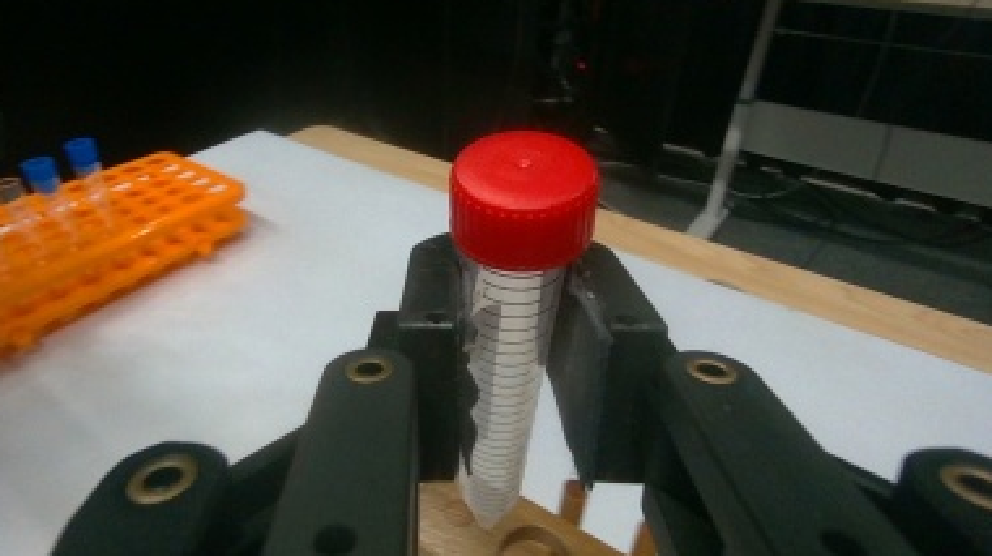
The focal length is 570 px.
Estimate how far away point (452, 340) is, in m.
0.075
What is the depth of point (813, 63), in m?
1.644
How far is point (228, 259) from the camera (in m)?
0.464
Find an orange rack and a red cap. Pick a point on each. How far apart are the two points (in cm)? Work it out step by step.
Orange rack: at (58, 259), depth: about 37.4 cm
Red cap: at (523, 170), depth: about 7.9 cm
Offset across the image: about 27.1 cm
Depth offset = 37.4 - 7.9 = 29.5 cm
Distance = sqrt(offset across the image^2 + depth offset^2) = sqrt(27.1^2 + 29.5^2) = 40.1 cm
